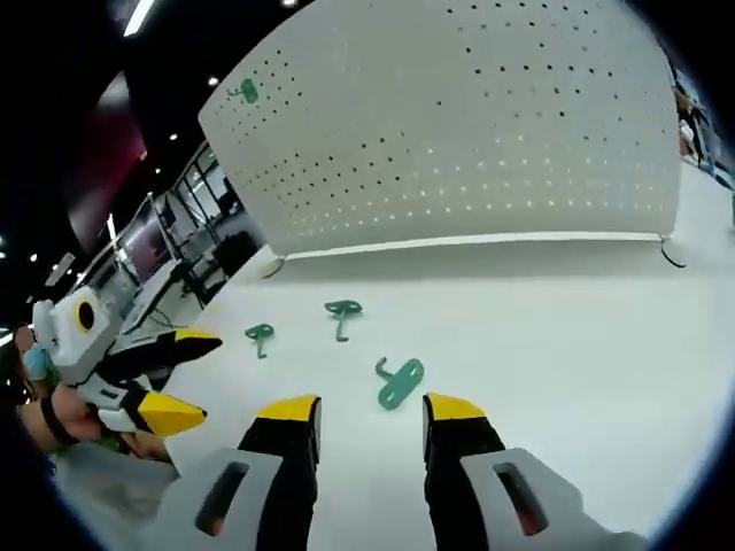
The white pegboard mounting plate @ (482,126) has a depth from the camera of 19.0cm.
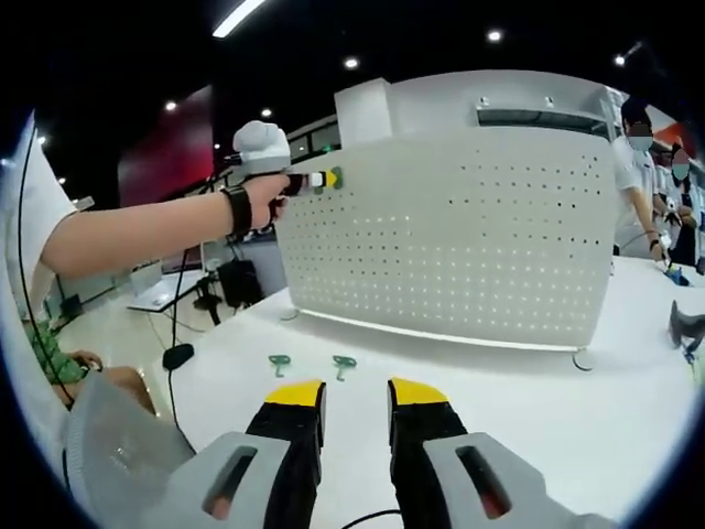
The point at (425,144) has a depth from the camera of 31.5cm.
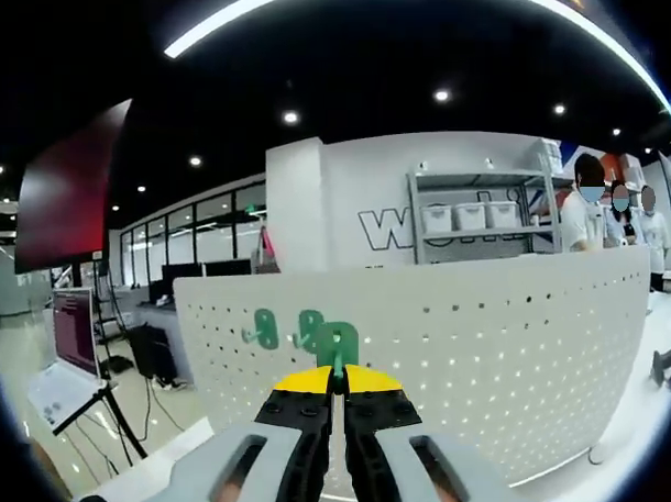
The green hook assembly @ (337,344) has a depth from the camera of 12.7cm.
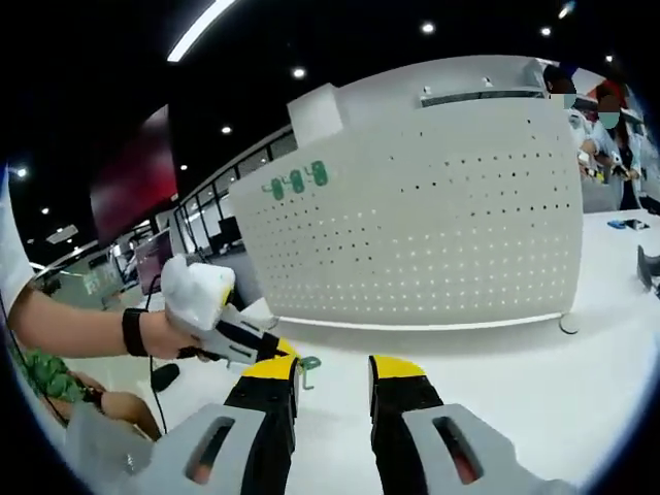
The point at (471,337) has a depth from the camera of 30.0cm.
